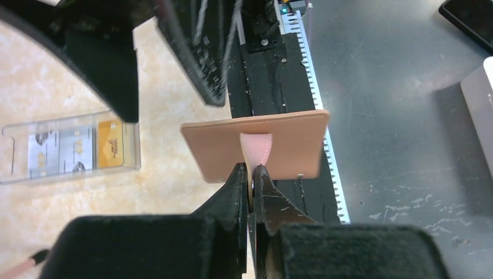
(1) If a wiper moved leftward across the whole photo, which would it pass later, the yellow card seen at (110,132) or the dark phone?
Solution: the yellow card
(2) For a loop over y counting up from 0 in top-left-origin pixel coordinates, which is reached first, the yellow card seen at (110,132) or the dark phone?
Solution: the dark phone
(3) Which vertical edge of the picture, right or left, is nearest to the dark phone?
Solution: right
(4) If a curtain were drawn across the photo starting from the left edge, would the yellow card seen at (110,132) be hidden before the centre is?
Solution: yes
